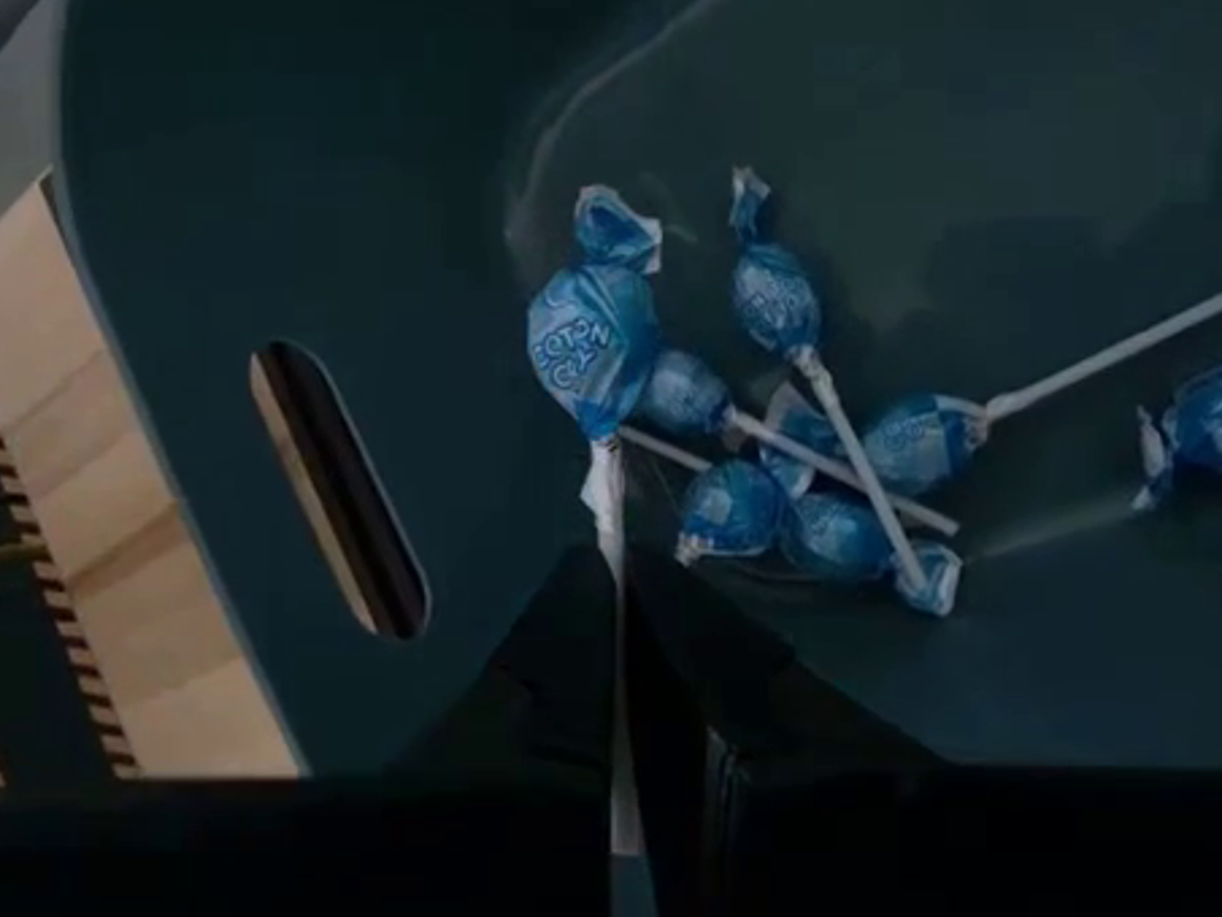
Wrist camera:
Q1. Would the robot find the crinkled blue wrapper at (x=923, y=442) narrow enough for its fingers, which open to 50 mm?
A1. yes

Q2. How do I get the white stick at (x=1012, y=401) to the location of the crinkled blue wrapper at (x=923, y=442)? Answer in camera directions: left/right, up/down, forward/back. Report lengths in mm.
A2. 18 left; 8 down; 1 forward

